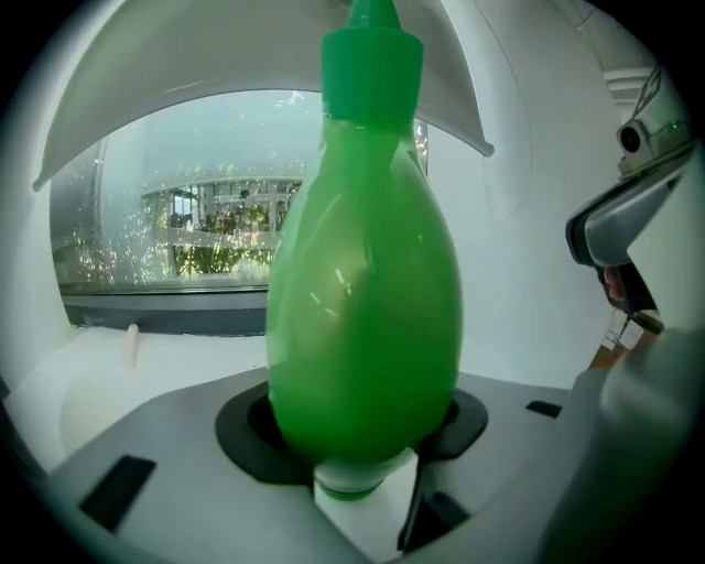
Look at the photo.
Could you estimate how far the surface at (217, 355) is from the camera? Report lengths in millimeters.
185 millimeters
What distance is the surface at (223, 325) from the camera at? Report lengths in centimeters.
22.0 centimeters
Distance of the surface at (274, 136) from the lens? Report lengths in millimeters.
335 millimeters
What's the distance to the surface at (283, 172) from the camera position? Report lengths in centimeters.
38.2 centimeters
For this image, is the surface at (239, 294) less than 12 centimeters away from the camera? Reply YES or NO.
NO
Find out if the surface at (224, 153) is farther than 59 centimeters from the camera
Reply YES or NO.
NO
